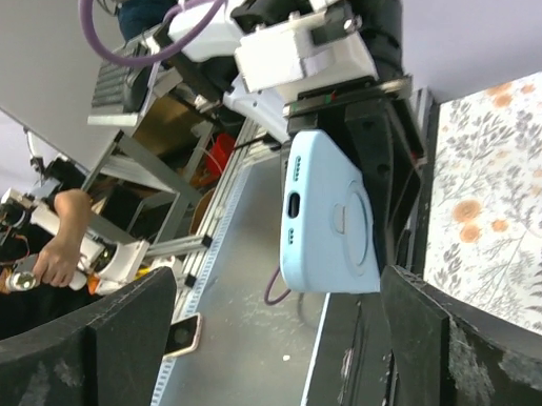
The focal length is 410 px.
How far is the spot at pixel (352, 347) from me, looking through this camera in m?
Approx. 0.577 meters
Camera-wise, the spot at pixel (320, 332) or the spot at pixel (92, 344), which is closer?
The spot at pixel (92, 344)
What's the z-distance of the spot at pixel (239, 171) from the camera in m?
Approx. 1.118 meters
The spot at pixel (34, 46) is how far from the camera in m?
Approx. 2.085 meters
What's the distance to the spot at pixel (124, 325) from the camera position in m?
Approx. 0.103 meters
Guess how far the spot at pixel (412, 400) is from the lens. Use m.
Approx. 0.113 meters
